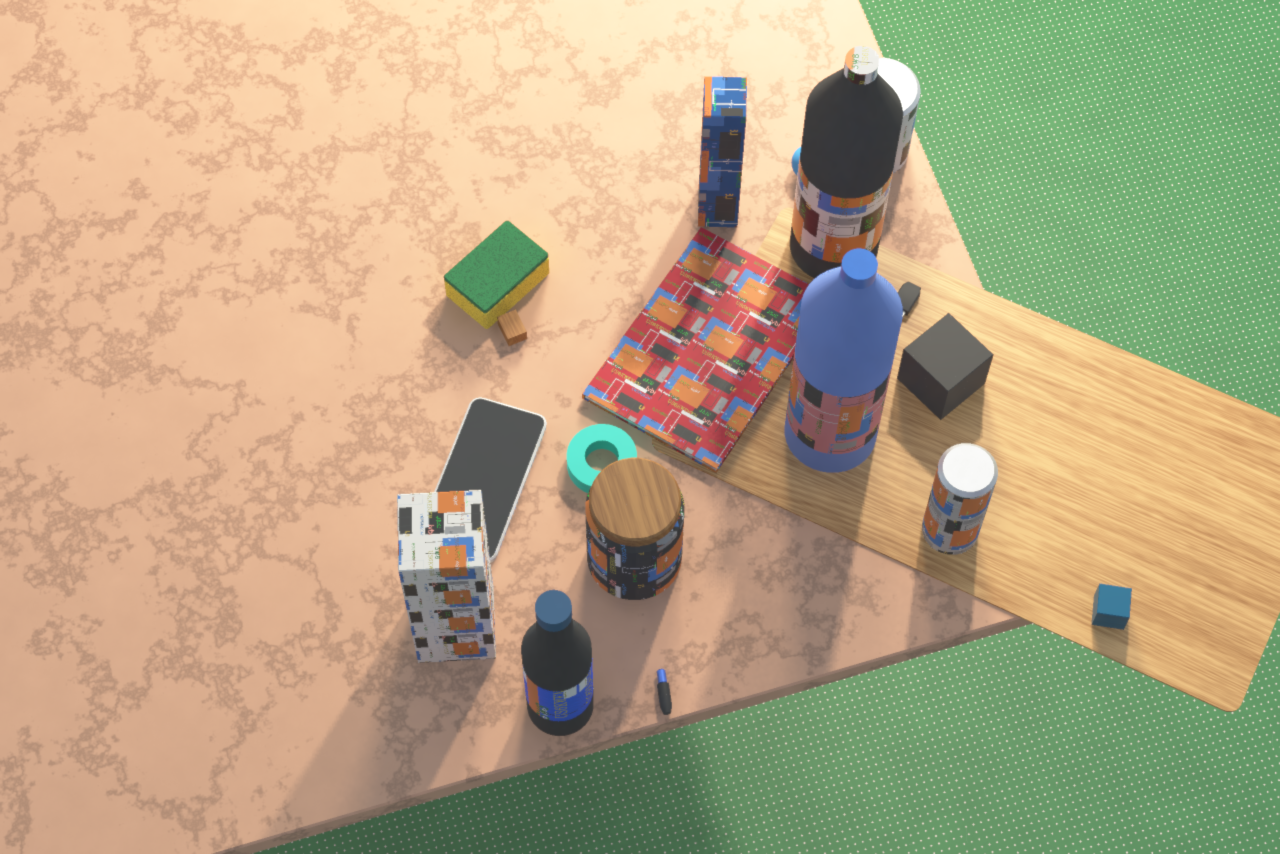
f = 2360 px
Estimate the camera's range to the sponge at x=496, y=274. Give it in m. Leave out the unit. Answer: 2.27
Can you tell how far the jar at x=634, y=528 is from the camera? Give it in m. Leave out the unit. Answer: 2.05
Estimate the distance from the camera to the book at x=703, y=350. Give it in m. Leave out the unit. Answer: 2.26
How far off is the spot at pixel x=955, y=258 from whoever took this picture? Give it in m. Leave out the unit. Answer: 2.33
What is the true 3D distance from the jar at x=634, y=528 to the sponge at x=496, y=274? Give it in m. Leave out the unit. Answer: 0.35
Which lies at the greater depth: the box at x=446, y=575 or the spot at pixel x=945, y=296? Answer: spot at pixel x=945, y=296
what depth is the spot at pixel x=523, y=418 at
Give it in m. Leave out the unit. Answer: 2.23
